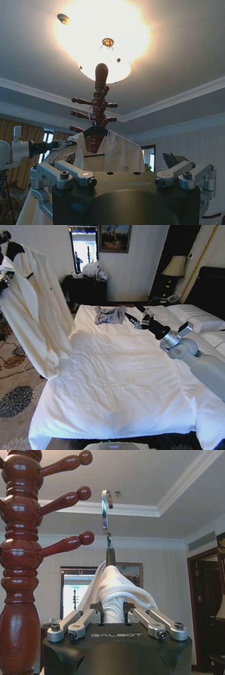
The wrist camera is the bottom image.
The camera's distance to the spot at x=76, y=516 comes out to 8.9 feet.
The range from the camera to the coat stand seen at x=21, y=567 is 1.1 feet.
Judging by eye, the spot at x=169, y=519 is 9.6 feet from the camera.
